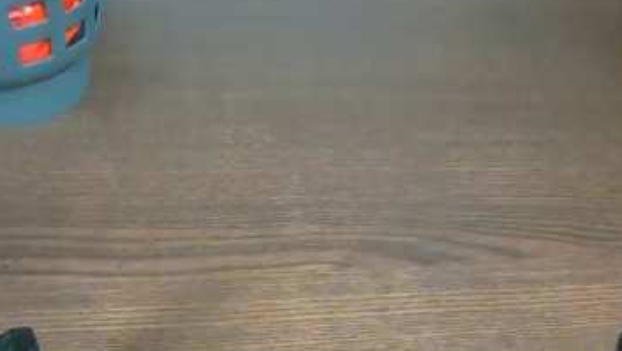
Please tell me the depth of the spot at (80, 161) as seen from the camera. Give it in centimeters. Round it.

Roughly 32 centimeters.

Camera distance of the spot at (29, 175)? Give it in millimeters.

Maybe 307 millimeters.

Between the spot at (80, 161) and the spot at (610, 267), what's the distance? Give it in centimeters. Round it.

approx 30 centimeters

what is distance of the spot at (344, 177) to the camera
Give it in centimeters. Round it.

Approximately 33 centimeters.

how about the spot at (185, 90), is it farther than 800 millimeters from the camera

No

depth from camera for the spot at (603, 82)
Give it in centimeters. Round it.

It's 44 centimeters away.

